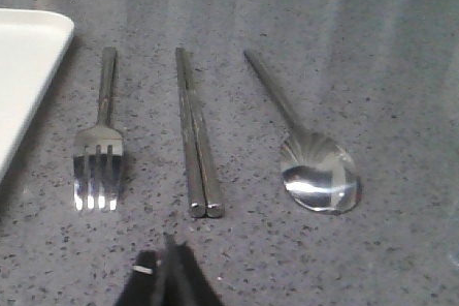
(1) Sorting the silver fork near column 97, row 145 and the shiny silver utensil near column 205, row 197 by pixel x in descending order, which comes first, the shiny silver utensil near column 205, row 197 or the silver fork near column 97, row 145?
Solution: The shiny silver utensil
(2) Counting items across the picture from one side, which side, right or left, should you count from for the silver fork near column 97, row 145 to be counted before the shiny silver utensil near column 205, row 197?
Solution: Left
